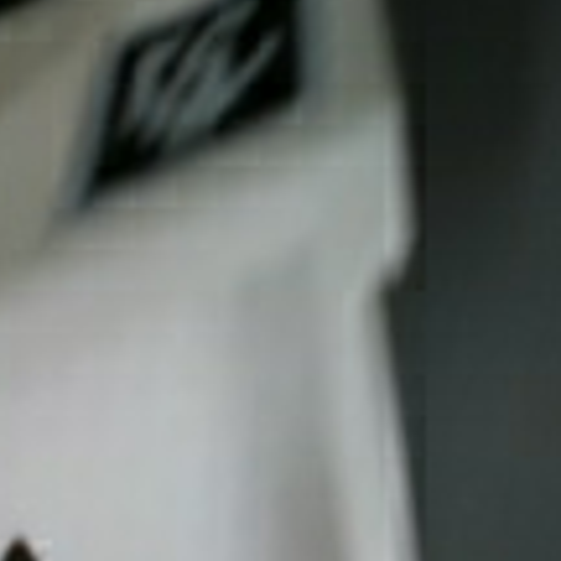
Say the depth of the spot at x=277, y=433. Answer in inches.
5.1 in
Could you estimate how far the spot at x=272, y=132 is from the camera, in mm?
77 mm
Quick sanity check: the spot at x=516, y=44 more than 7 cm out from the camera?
yep
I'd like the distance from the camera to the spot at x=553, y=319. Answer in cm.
12.9 cm
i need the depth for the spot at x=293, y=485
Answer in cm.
13.4 cm
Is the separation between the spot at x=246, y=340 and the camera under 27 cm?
yep
